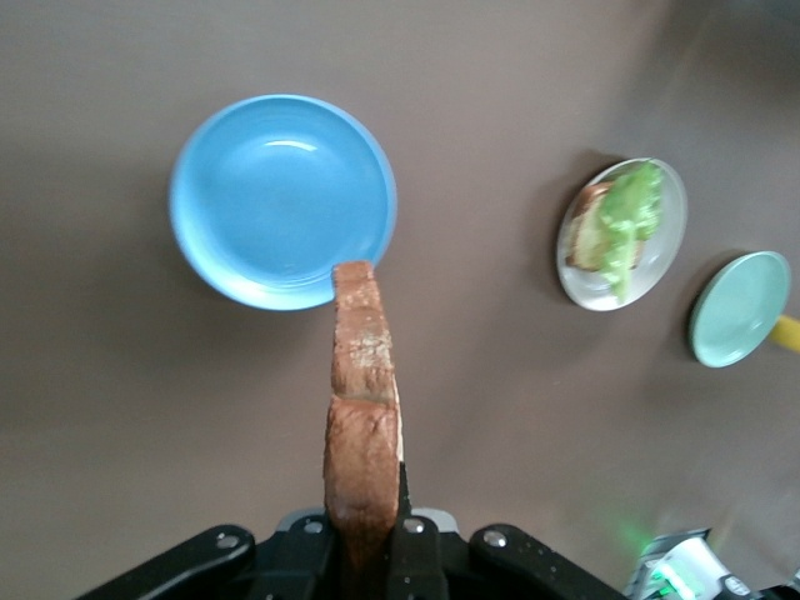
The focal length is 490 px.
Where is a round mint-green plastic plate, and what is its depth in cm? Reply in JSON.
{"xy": [740, 310], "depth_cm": 78.7}
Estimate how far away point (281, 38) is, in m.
0.41
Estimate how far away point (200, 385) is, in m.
0.51
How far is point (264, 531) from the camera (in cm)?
61.2
